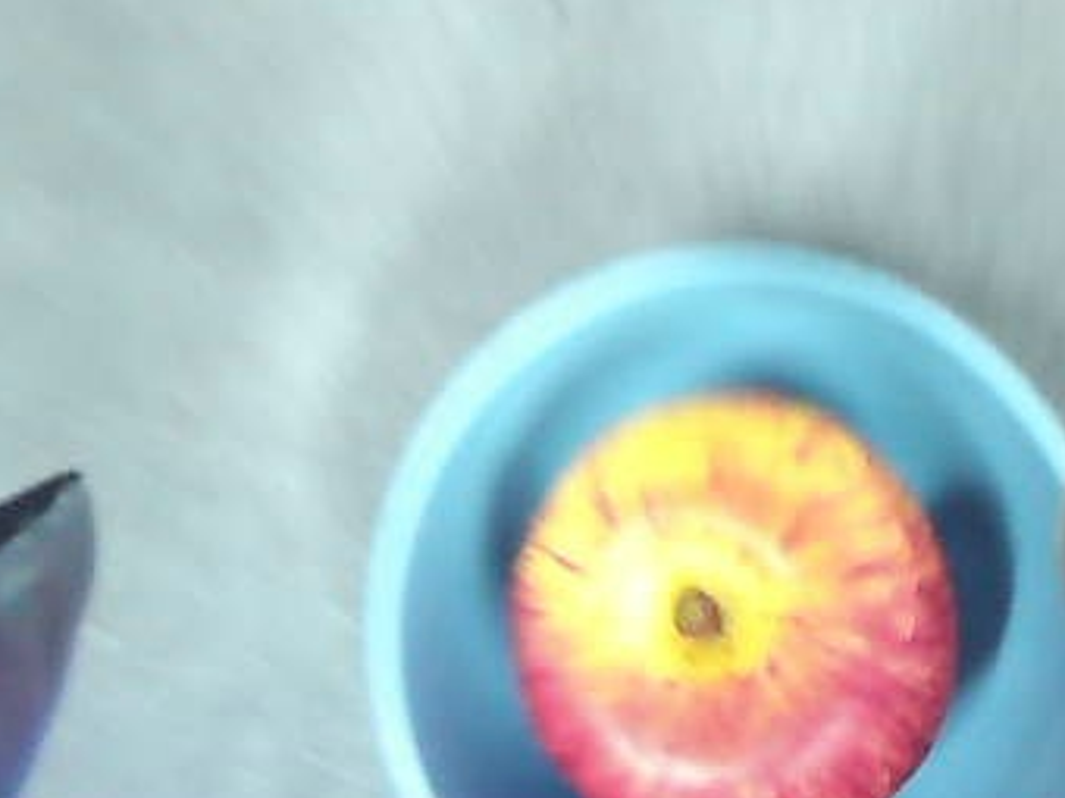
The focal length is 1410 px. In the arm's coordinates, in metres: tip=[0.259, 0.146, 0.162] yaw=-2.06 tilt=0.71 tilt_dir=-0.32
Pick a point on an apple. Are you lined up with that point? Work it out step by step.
Apple: pixel (734, 614)
Spot straight below the gripper: (673, 591)
Gap right in the picture ≈ 0.009 m
Gap up in the picture ≈ -0.003 m
Picture right, in the arm's axes = (cos(yaw), sin(yaw)) = (cos(-2.06), sin(-2.06)) = (-0.470, -0.883)
Picture up, in the arm's axes = (-sin(yaw), cos(yaw)) = (0.883, -0.470)
Move = gap right × picture right + gap up × picture up = 0.009 × (-0.470, -0.883) + (-0.003) × (0.883, -0.470) = (-0.007, -0.007) m
New position = tip + move = (0.259, 0.146) + (-0.007, -0.007) = (0.252, 0.139) m
Length of the move = √((-0.007)² + (-0.007)²) = 0.010 m
Lined up (within 0.02 m)? 0.010 < 0.02, so yes
